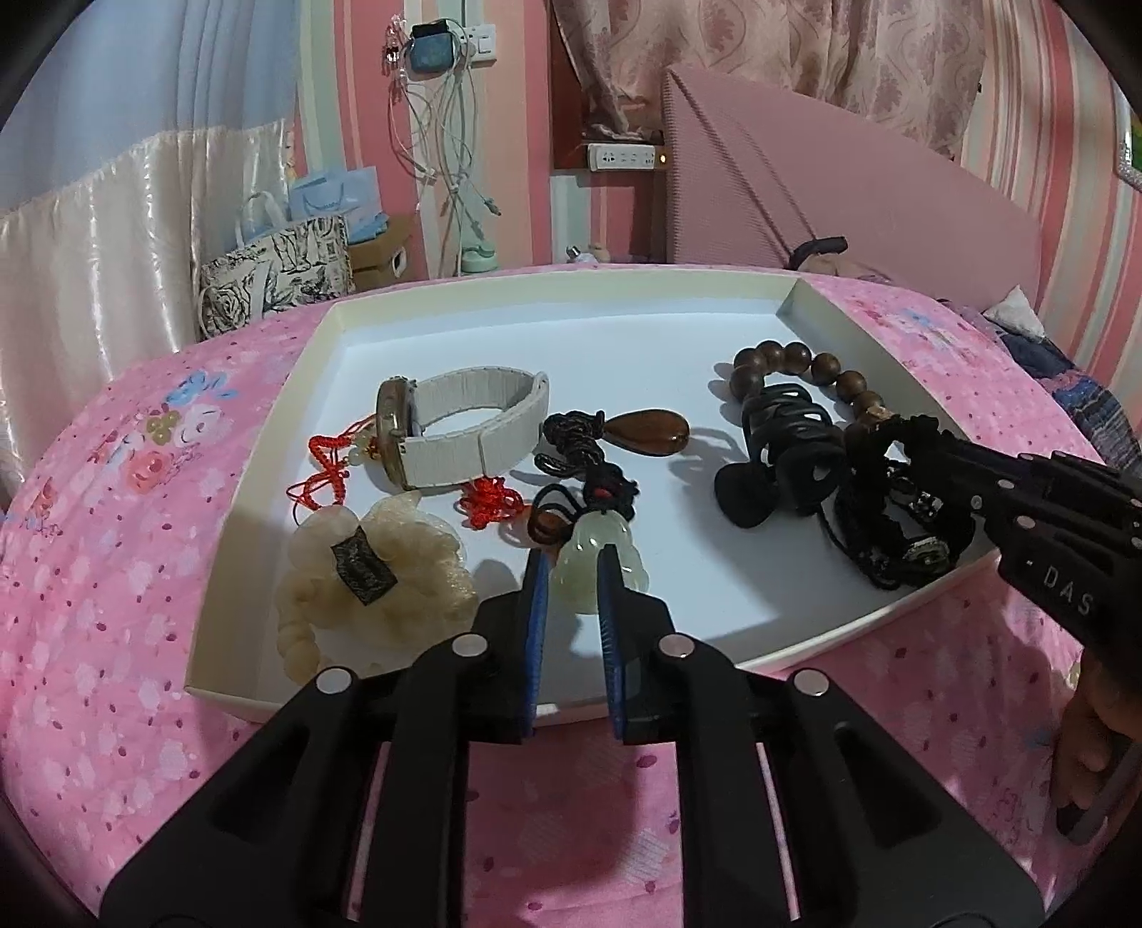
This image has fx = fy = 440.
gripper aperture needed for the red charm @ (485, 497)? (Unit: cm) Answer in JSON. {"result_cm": 2.0}
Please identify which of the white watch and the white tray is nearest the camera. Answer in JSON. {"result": "white watch"}
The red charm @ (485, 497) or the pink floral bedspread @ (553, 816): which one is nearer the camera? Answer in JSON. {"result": "pink floral bedspread"}
